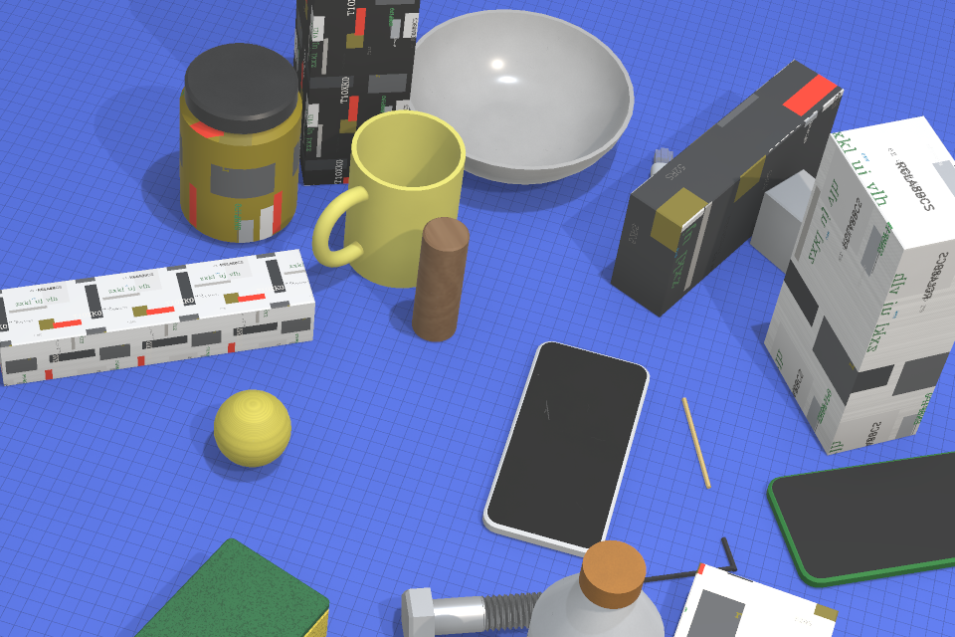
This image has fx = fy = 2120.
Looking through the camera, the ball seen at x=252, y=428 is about 119.2 centimetres away.
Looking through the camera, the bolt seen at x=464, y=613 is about 114.4 centimetres away.
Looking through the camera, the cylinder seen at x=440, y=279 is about 125.5 centimetres away.
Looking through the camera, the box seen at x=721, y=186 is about 129.5 centimetres away.
